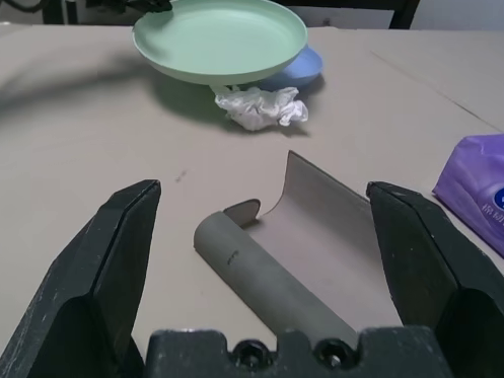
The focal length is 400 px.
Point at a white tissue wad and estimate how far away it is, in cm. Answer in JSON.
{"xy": [255, 108], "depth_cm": 38.6}
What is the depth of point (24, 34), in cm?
54.3
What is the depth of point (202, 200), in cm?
30.1
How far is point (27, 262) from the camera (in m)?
0.23
